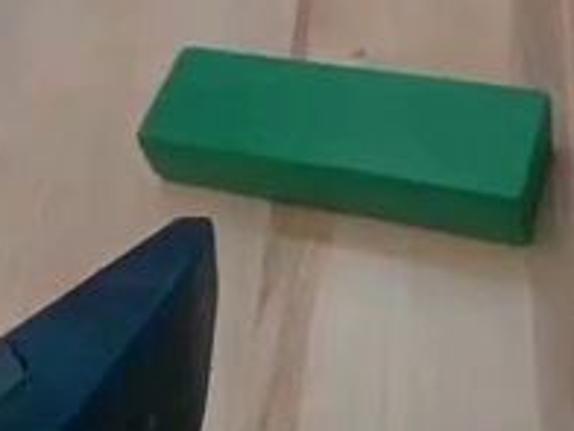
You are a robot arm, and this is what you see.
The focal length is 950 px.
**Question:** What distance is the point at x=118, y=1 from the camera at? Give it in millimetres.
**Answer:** 228 millimetres

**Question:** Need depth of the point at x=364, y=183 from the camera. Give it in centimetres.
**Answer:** 16.9 centimetres

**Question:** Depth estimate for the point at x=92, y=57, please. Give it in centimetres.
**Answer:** 21.8 centimetres

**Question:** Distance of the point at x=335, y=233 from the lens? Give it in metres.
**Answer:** 0.176 metres

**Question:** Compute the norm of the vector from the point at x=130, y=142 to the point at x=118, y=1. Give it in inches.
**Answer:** 1.8 inches

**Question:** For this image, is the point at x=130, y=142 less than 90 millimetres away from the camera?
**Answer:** No

